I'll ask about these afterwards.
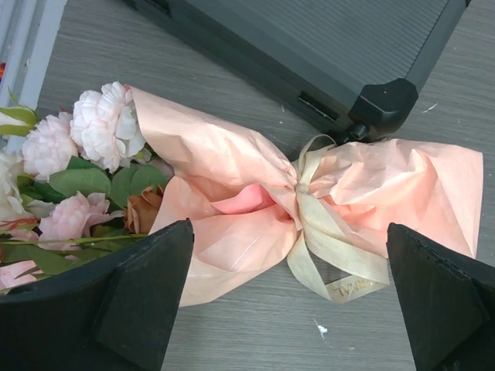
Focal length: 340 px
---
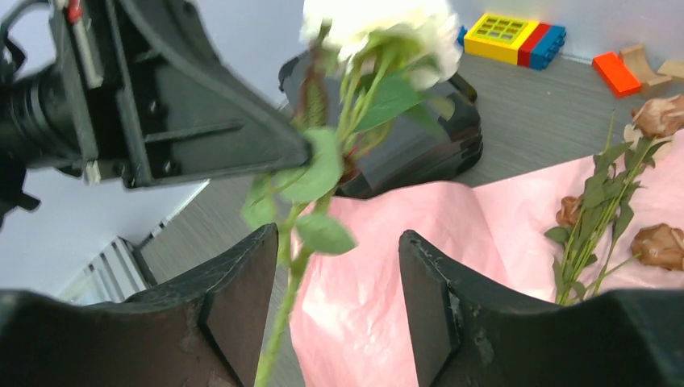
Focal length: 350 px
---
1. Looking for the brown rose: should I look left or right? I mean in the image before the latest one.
left
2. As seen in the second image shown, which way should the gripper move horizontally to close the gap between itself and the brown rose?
right
